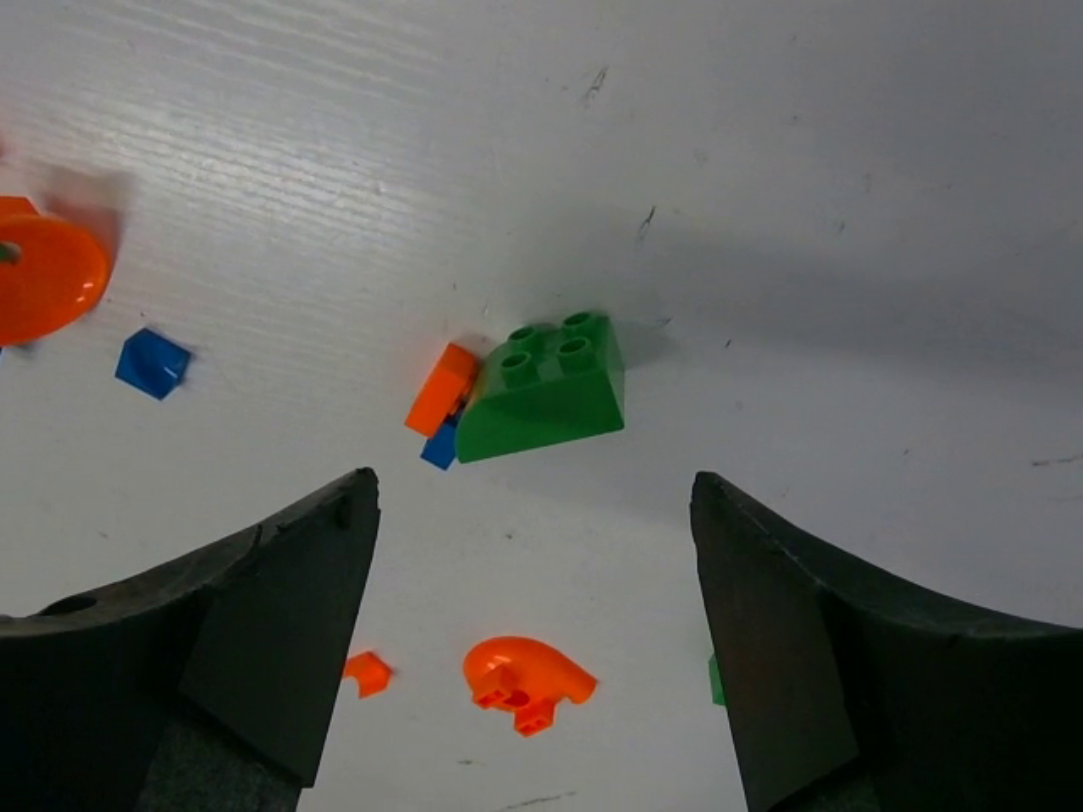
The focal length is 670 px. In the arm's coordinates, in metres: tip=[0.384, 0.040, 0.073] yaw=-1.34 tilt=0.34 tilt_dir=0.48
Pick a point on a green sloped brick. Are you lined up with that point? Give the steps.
Green sloped brick: at (545, 389)
Where the gripper would land: (544, 417)
Offset right in the image ≈ 0.000 m
Offset up in the image ≈ 0.007 m
Image right, in the arm's axes = (cos(yaw), sin(yaw)) = (cos(-1.34), sin(-1.34)) = (0.229, -0.973)
Image up, in the arm's axes = (-sin(yaw), cos(yaw)) = (0.973, 0.229)
Move = offset right × image right + offset up × image up = 0.000 × (0.229, -0.973) + 0.007 × (0.973, 0.229) = (0.007, 0.002) m
New position = tip + move = (0.384, 0.040) + (0.007, 0.002) = (0.391, 0.042) m
Distance to move = √(0.007² + 0.002²) = 0.007 m
Lined up (within 0.02 m)? 0.007 < 0.02, so yes
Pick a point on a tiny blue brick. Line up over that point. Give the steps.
Tiny blue brick: at (154, 362)
Where the gripper would land: (544, 417)
Offset right in the image ≈ -0.127 m
Offset up in the image ≈ -0.003 m
Image right, in the arm's axes = (cos(yaw), sin(yaw)) = (cos(-1.34), sin(-1.34)) = (0.229, -0.973)
Image up, in the arm's axes = (-sin(yaw), cos(yaw)) = (0.973, 0.229)
Move = offset right × image right + offset up × image up = -0.127 × (0.229, -0.973) + (-0.003) × (0.973, 0.229) = (-0.032, 0.123) m
New position = tip + move = (0.384, 0.040) + (-0.032, 0.123) = (0.352, 0.163) m
Distance to move = √((-0.032)² + 0.123²) = 0.127 m
Lined up before moving (within 0.02 m)? 0.127 ≥ 0.02, so no
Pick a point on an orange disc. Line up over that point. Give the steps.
Orange disc: at (43, 273)
Where the gripper would land: (544, 417)
Offset right in the image ≈ -0.147 m
Offset up in the image ≈ 0.028 m
Image right, in the arm's axes = (cos(yaw), sin(yaw)) = (cos(-1.34), sin(-1.34)) = (0.229, -0.973)
Image up, in the arm's axes = (-sin(yaw), cos(yaw)) = (0.973, 0.229)
Move = offset right × image right + offset up × image up = -0.147 × (0.229, -0.973) + 0.028 × (0.973, 0.229) = (-0.006, 0.149) m
New position = tip + move = (0.384, 0.040) + (-0.006, 0.149) = (0.378, 0.189) m
Distance to move = √((-0.006)² + 0.149²) = 0.149 m
Lined up before moving (within 0.02 m)? 0.149 ≥ 0.02, so no
